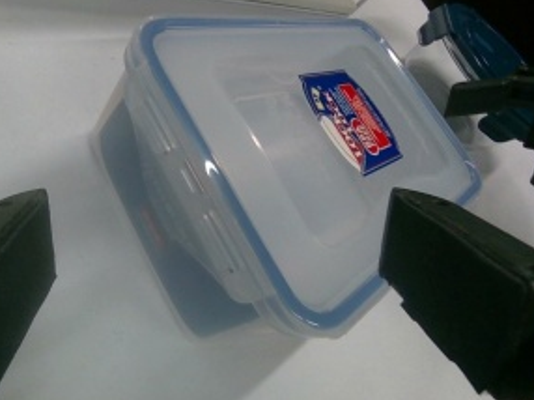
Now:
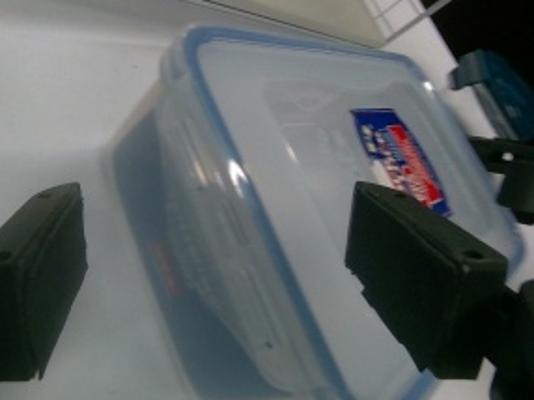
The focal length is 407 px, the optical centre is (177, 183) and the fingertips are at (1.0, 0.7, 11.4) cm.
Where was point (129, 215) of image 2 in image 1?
[118, 188]
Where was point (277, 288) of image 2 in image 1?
[232, 224]
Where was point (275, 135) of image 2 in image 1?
[227, 104]
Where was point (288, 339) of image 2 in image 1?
[244, 263]
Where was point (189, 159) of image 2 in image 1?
[154, 130]
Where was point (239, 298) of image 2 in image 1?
[205, 236]
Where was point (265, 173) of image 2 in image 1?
[218, 135]
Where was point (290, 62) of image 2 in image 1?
[240, 40]
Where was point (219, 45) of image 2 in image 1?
[173, 33]
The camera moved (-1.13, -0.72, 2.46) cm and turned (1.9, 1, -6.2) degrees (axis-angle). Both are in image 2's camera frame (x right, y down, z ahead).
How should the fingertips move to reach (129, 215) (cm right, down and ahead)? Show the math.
Match in image 1: (118, 188)
Lens distortion: small
Without the rotation = (118, 188) rotated by (-1.9, -1, 6.2) degrees = (110, 195)
Disparity in y = 195 - 215 = -20 px
Pixels from centre = 195 - 183 = 12 px
Depth = (focal length * move down - pixels from centre * move ahead) / disparity = (407 * (-0.72) - 12 * 2.46) / (-20) = (-293.04 - 29.52) / (-20) = -322.56 / (-20) = 16.1 cm
Right of the camera = (x - centre x) * depth / focal length = (129 - 177) * 16.1 / 407 = -1.9 cm
Down from the camera = (y - centre y) * depth / focal length = (215 - 183) * 16.1 / 407 = 1.3 cm
Offset = (right, down, depth) - fingertips = (-1.9, 1.3, 16.1) - (1.0, 0.7, 11.4) = (-2.9, 0.6, 4.7) cm
Between the fingers? no
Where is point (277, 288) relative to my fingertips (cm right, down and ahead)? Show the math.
Match in image 1: (232, 224)
Lens distortion: small
Without the rotation = (232, 224) rotated by (-1.9, -1, 6.2) degrees = (220, 243)
Disparity in x = 220 - 277 = -57 px
Pixels from centre = 220 - 177 = 43 px
Depth = (focal length * move right - pixels from centre * move ahead) / disparity = (407 * (-1.13) - 43 * 2.46) / (-57) = (-459.91 - 105.78) / (-57) = -565.69 / (-57) = 9.9 cm
Right of the camera = (x - centre x) * depth / focal length = (277 - 177) * 9.9 / 407 = 2.4 cm
Down from the camera = (y - centre y) * depth / focal length = (288 - 183) * 9.9 / 407 = 2.6 cm
Offset = (right, down, depth) - fingertips = (2.4, 2.6, 9.9) - (1.0, 0.7, 11.4) = (1.4, 1.9, -1.5) cm
Between the fingers? maybe
